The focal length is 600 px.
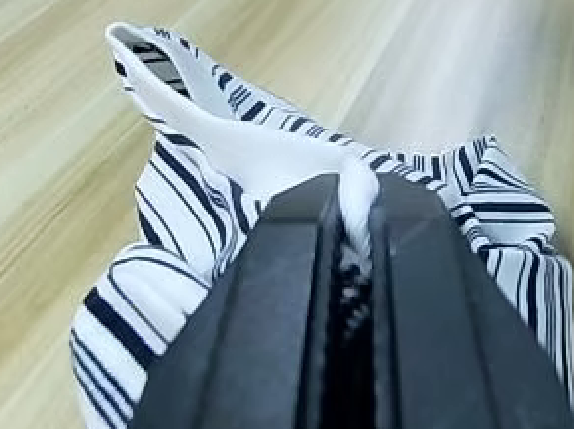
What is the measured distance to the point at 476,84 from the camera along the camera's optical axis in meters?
0.314

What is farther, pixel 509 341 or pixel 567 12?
pixel 567 12

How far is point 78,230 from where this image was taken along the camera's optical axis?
0.306 meters

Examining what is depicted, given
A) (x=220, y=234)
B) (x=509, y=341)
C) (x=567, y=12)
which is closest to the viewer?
(x=509, y=341)

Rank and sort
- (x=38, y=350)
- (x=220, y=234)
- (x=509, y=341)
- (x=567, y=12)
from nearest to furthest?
(x=509, y=341)
(x=220, y=234)
(x=38, y=350)
(x=567, y=12)

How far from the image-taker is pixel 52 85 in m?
0.414

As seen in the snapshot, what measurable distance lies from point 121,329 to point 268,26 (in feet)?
0.953

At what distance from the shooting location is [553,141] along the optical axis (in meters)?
0.270

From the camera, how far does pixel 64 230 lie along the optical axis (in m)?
0.308

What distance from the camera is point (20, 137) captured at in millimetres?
376

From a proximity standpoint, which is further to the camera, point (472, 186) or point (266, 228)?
point (472, 186)

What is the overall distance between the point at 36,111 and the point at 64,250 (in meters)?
0.135

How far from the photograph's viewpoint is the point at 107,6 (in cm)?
49.0

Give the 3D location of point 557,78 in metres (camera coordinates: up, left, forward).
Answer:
(0.074, -0.146, 0.303)

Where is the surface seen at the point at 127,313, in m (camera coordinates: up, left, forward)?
(-0.027, 0.044, 0.182)

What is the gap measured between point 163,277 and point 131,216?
0.129 metres

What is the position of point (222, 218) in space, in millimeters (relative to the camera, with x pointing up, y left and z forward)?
(-1, 20, 197)

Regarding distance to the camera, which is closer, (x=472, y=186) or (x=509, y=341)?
(x=509, y=341)

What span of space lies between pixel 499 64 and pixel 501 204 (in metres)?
0.149

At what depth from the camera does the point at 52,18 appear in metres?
0.493

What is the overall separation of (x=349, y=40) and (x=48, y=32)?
0.239 metres

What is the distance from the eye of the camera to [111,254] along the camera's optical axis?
28.9 cm

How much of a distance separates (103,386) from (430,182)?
0.451 ft
